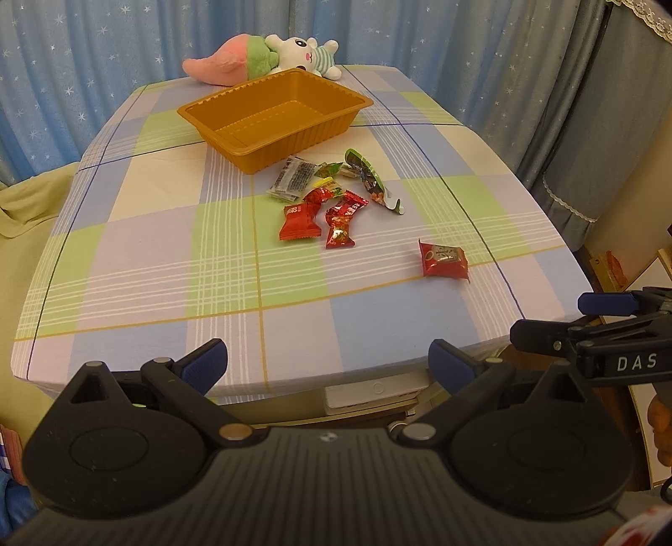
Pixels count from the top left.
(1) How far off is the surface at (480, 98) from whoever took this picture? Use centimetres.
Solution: 106.4 centimetres
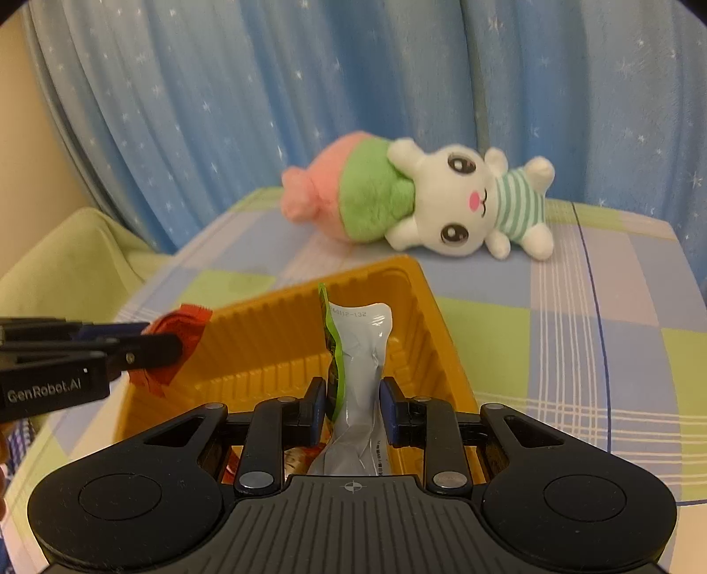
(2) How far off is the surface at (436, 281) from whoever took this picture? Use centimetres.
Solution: 34.2 centimetres
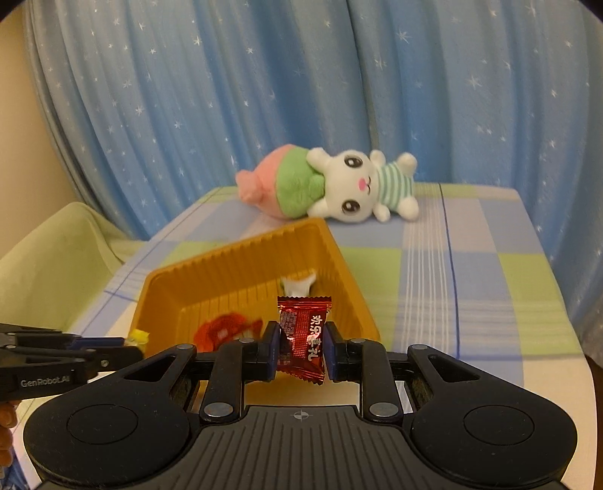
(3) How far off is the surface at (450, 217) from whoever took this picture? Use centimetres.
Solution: 43.0 centimetres
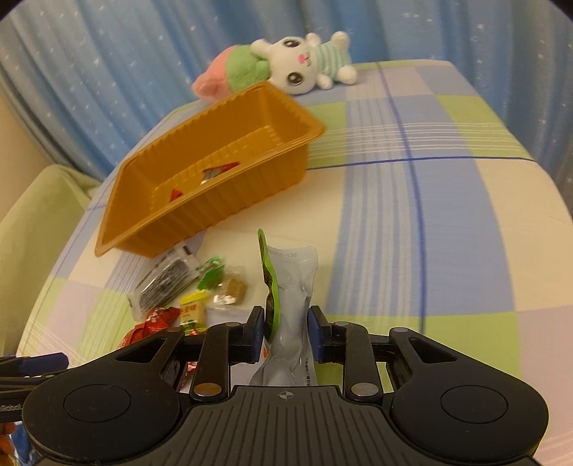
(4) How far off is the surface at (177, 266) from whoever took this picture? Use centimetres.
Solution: 24.6 centimetres
